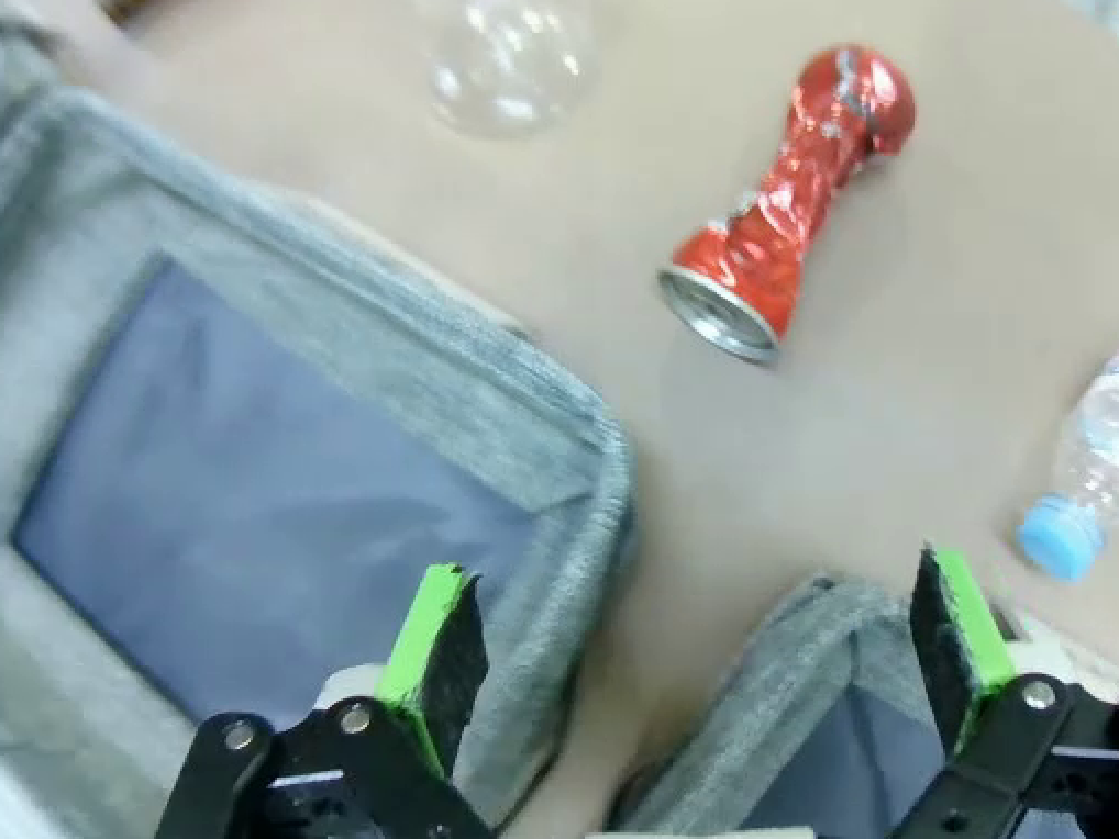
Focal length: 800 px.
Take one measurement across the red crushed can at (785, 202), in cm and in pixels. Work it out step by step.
Physical size ≈ 13.0 cm
Endpoints: (705, 336), (875, 53)
Apparent size = √((875 - 705)² + (336 - 53)²) = 330 px
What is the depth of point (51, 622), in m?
0.267
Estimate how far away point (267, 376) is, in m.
0.307
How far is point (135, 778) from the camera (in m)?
0.239
